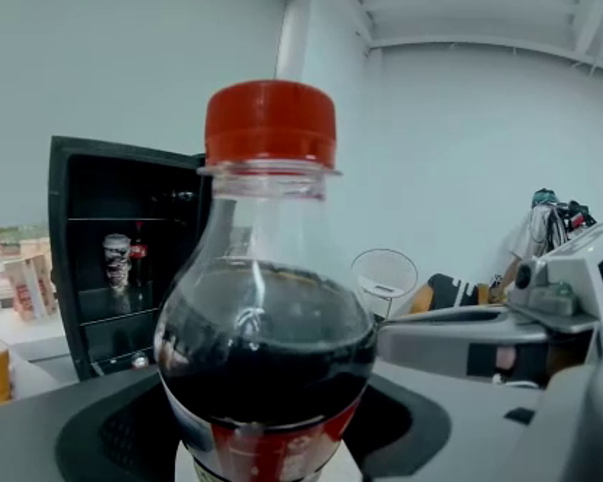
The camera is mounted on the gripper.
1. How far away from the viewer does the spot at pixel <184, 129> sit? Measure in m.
0.947 m
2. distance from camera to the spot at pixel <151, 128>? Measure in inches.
31.8 in
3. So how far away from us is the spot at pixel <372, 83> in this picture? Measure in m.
1.891 m
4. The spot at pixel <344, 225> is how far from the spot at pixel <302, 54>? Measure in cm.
134.4 cm
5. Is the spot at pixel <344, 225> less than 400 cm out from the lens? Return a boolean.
True
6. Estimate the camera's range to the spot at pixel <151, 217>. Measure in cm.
65.3 cm
